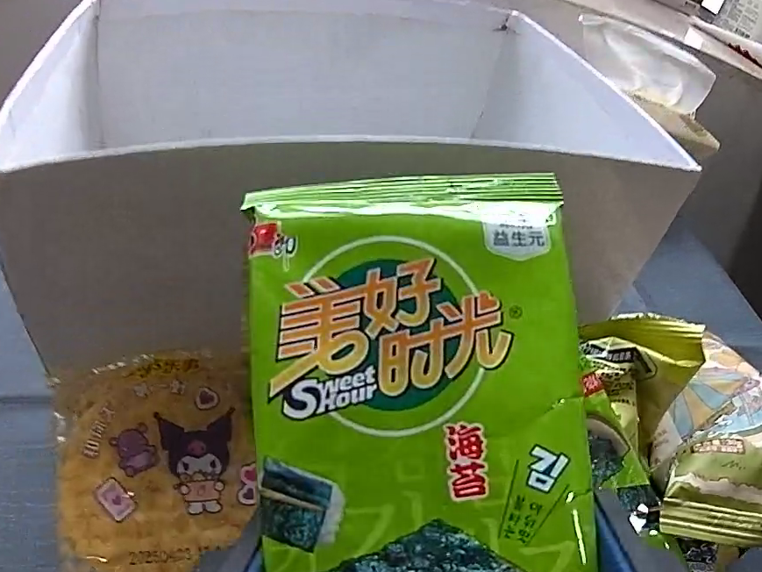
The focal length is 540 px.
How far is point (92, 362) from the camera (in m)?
0.181
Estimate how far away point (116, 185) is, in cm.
13.1
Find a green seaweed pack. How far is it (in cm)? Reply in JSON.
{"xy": [430, 545], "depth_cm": 9.8}
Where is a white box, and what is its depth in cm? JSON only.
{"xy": [161, 104], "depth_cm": 28.6}
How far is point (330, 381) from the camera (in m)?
0.104
